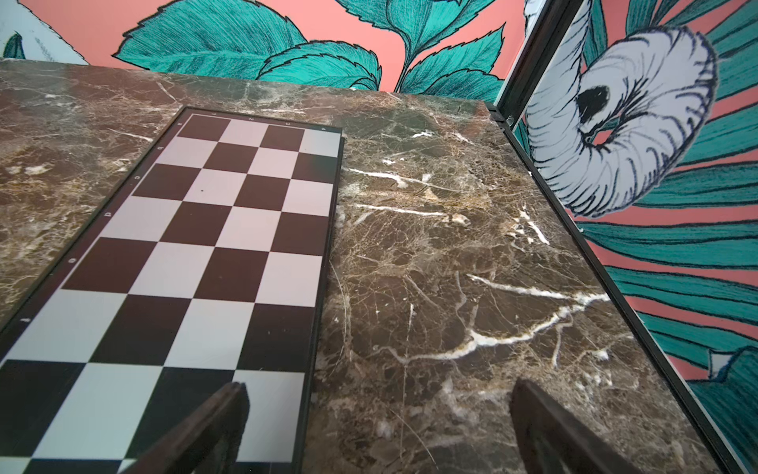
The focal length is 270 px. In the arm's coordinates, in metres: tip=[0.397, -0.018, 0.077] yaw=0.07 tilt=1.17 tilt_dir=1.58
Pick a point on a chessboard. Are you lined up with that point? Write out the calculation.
Chessboard: at (175, 305)
Going straight down, the gripper lands at: (360, 425)
Gap right in the image: about -0.101 m
Gap up in the image: about 0.043 m
Image right, in the arm's axes = (cos(yaw), sin(yaw)) = (cos(0.07), sin(0.07)) = (0.998, 0.070)
Image up, in the arm's axes = (-sin(yaw), cos(yaw)) = (-0.070, 0.998)
Move = gap right * image right + gap up * image up = -0.101 * (0.998, 0.070) + 0.043 * (-0.070, 0.998) = (-0.104, 0.036) m
New position = tip + move = (0.397, -0.018) + (-0.104, 0.036) = (0.293, 0.018) m
Length of the move = sqrt((-0.104)^2 + 0.036^2) = 0.110 m
Lined up (within 0.02 m)? 0.110 >= 0.02, so no
